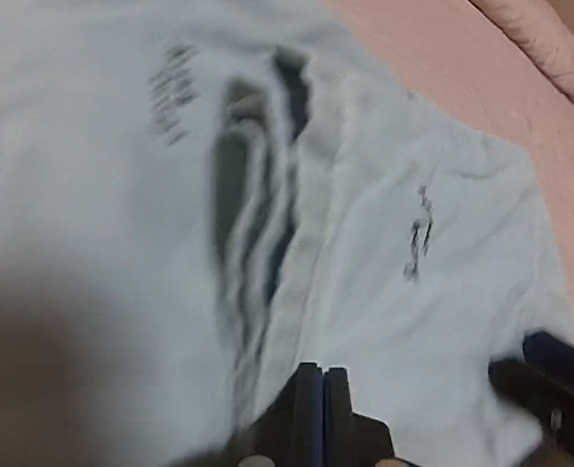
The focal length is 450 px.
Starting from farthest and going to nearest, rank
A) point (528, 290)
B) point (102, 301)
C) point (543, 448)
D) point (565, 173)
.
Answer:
1. point (565, 173)
2. point (528, 290)
3. point (543, 448)
4. point (102, 301)

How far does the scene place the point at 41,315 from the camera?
83mm

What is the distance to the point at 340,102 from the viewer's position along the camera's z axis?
15.2 centimetres

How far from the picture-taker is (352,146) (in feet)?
0.51

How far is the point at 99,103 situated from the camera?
0.11 meters

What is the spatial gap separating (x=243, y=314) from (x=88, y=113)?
0.223 ft

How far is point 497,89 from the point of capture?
0.37m

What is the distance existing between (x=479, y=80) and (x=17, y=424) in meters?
0.39

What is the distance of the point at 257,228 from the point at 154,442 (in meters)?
0.06

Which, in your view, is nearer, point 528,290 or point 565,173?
point 528,290

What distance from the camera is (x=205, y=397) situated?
3.85 inches

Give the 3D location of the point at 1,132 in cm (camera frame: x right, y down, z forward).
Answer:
(-6.9, -2.5, 9.1)

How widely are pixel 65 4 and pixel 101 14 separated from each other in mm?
13

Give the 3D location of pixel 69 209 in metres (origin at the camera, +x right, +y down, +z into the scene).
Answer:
(-0.051, -0.006, 0.096)

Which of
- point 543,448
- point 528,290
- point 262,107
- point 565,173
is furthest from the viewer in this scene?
point 565,173

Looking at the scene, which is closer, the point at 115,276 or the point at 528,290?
the point at 115,276

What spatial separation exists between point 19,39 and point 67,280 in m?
0.07

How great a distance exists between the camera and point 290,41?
0.17 meters

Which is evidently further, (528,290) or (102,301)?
(528,290)

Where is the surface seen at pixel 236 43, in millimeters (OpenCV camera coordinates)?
(-19, -70, 154)

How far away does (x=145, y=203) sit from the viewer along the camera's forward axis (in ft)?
0.36

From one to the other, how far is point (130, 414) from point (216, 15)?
0.452 ft

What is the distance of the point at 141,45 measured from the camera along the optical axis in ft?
0.42
